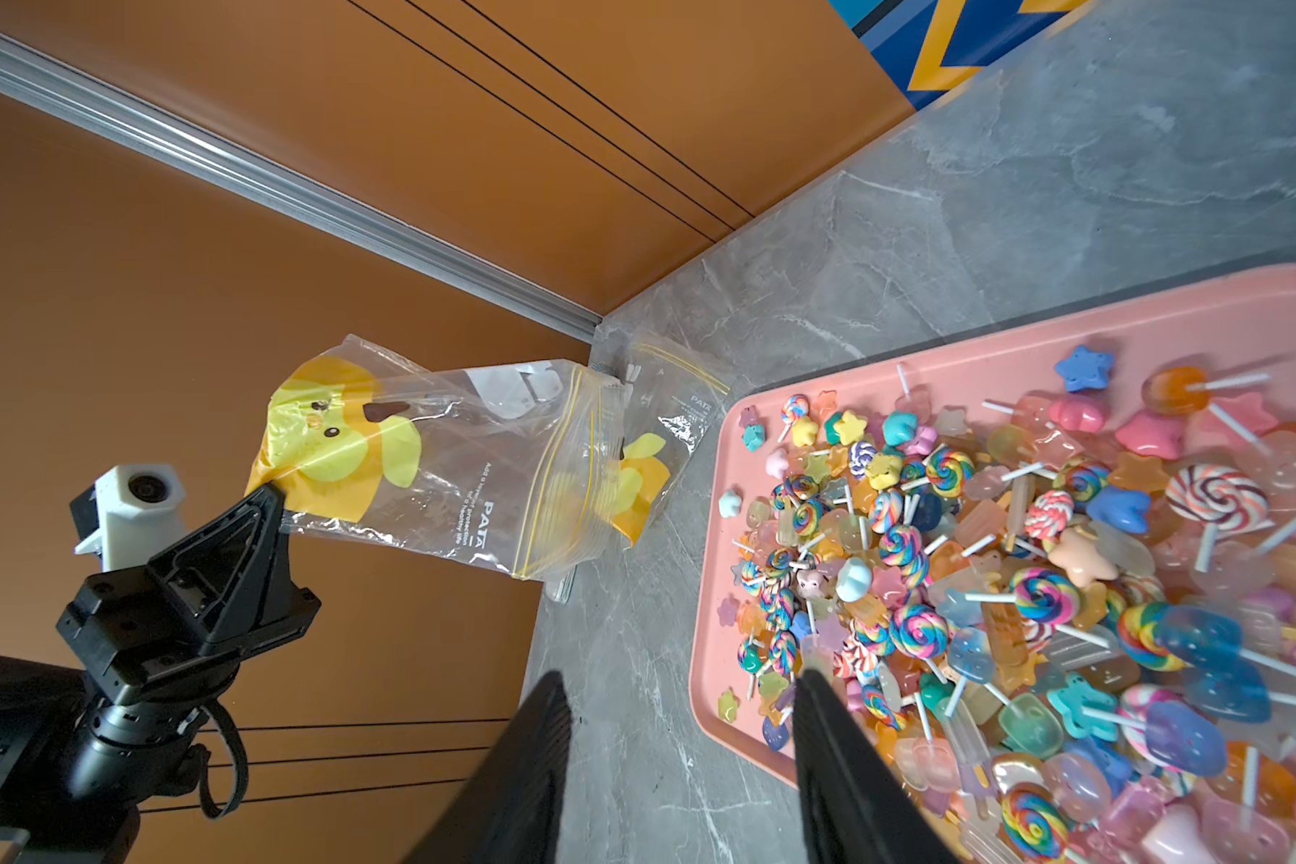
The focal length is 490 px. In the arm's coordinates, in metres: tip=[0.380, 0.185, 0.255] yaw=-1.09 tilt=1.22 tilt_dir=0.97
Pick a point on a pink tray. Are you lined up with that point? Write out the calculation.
Pink tray: at (1233, 313)
Spot straight below the gripper: (1076, 710)
Gap right in the picture ≈ 0.103 m
Gap up in the picture ≈ 0.146 m
Picture right, in the arm's axes = (cos(yaw), sin(yaw)) = (cos(-1.09), sin(-1.09)) = (0.462, -0.887)
Picture up, in the arm's axes = (-sin(yaw), cos(yaw)) = (0.887, 0.462)
Move = gap right × picture right + gap up × picture up = 0.103 × (0.462, -0.887) + 0.146 × (0.887, 0.462) = (0.177, -0.024) m
New position = tip + move = (0.380, 0.185) + (0.177, -0.024) = (0.557, 0.161) m
Distance to move = √(0.177² + (-0.024)²) = 0.179 m
Lined up (within 0.02 m)? 0.179 ≥ 0.02, so no
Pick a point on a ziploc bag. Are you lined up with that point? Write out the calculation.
Ziploc bag: at (451, 491)
Spot straight below the gripper: (1076, 710)
Gap right in the picture ≈ -0.275 m
Gap up in the picture ≈ 0.126 m
Picture right, in the arm's axes = (cos(yaw), sin(yaw)) = (cos(-1.09), sin(-1.09)) = (0.462, -0.887)
Picture up, in the arm's axes = (-sin(yaw), cos(yaw)) = (0.887, 0.462)
Move = gap right × picture right + gap up × picture up = -0.275 × (0.462, -0.887) + 0.126 × (0.887, 0.462) = (-0.015, 0.302) m
New position = tip + move = (0.380, 0.185) + (-0.015, 0.302) = (0.365, 0.487) m
Distance to move = √((-0.015)² + 0.302²) = 0.302 m
Lined up (within 0.02 m)? 0.302 ≥ 0.02, so no
